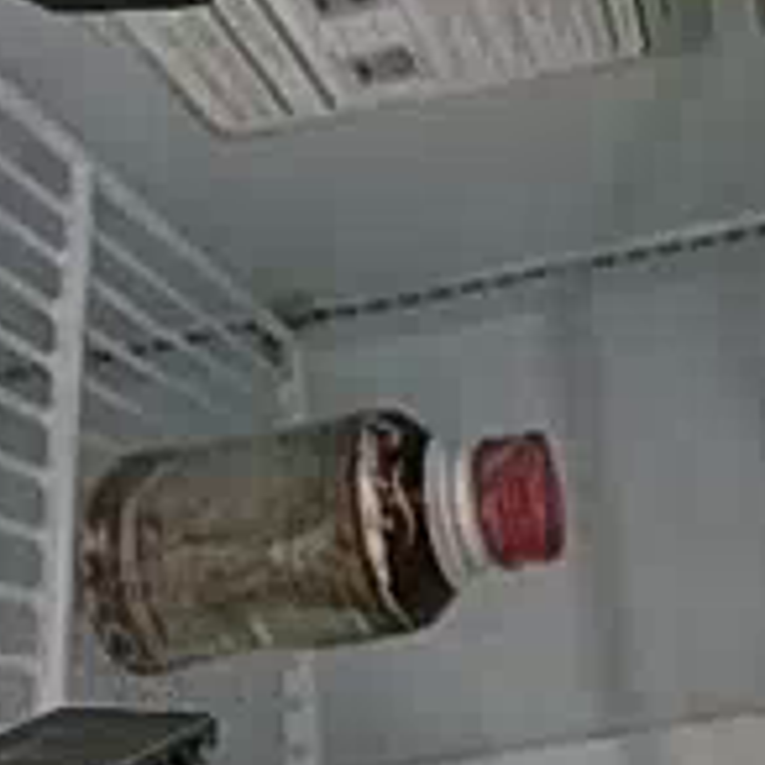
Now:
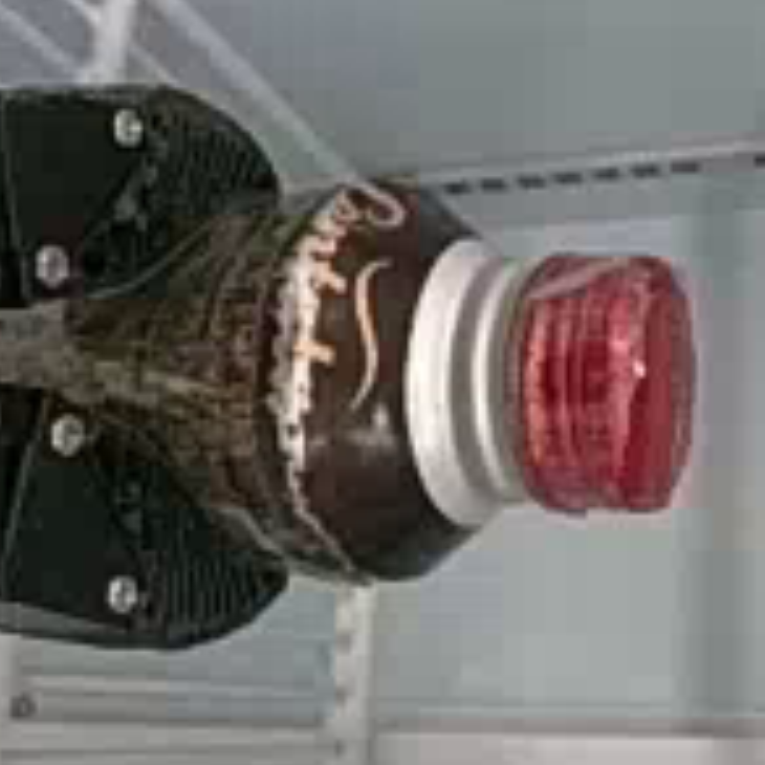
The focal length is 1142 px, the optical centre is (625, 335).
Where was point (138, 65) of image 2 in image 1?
[98, 245]
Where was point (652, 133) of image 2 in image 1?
[510, 251]
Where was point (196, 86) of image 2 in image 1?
[137, 252]
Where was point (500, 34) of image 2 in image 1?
[382, 185]
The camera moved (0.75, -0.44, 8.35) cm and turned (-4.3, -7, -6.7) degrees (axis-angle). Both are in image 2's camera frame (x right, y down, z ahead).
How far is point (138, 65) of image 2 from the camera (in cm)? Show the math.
In image 1: (98, 245)
Lens distortion: small
With the camera's turn undone = (98, 245) rotated by (4.3, 7, 6.7) degrees = (272, 113)
Parallax in x = 272 - 138 = 134 px
Pixels from centre = 272 - 625 = -353 px
Depth = (focal length * move right - pixels from centre * move ahead) / parallax = (1142 * 0.75 - (-353) * 8.35) / 134 = (856.5 - (-2947.55)) / 134 = 3804.05 / 134 = 28.4 cm
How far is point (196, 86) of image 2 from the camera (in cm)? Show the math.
In image 1: (137, 252)
Lens distortion: small
With the camera's turn undone = (137, 252) rotated by (4.3, 7, 6.7) degrees = (308, 124)
Parallax in x = 308 - 196 = 112 px
Pixels from centre = 308 - 625 = -317 px
Depth = (focal length * move right - pixels from centre * move ahead) / parallax = (1142 * 0.75 - (-317) * 8.35) / 112 = (856.5 - (-2646.95)) / 112 = 3503.45 / 112 = 31.3 cm
